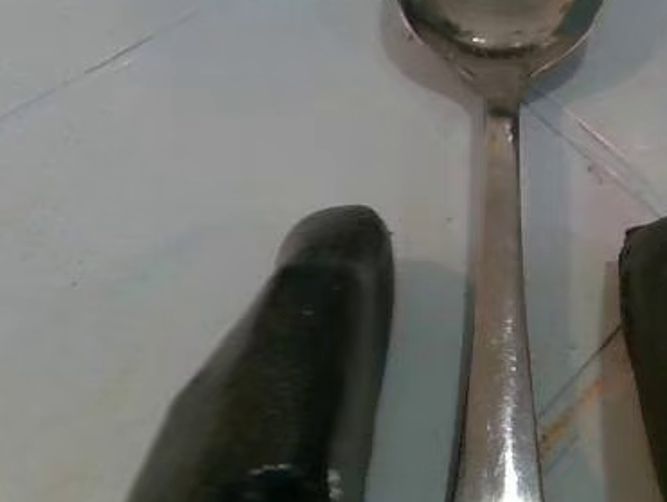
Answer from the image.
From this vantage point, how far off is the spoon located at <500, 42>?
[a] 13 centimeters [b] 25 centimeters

a

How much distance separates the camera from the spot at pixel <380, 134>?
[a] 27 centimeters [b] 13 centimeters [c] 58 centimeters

b

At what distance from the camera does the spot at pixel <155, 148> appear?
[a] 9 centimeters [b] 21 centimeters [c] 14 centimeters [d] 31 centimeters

c

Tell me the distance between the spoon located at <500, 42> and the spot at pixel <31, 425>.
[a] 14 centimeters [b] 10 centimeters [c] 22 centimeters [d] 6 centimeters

b

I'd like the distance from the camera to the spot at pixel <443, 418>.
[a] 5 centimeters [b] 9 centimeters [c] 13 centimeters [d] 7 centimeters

b

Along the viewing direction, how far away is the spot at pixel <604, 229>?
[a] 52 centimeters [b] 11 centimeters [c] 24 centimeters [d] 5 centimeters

b

